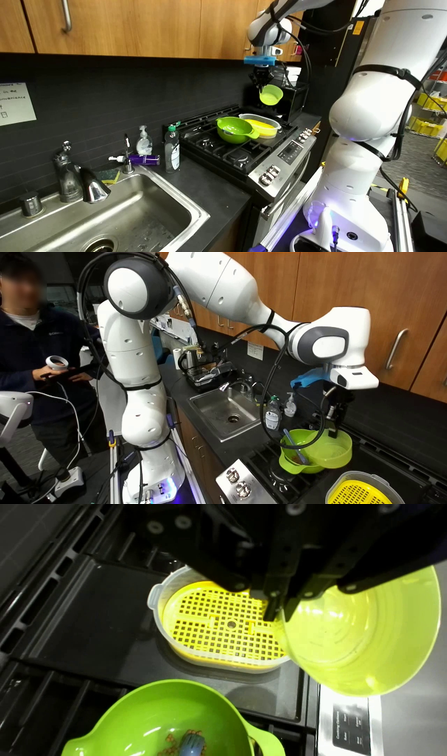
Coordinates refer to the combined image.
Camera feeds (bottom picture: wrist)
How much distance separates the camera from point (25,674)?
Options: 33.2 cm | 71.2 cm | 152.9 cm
33.2 cm

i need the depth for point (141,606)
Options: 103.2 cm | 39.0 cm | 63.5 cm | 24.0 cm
39.0 cm

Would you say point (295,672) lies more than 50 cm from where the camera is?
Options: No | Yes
No

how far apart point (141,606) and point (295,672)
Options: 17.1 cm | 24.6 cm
24.6 cm

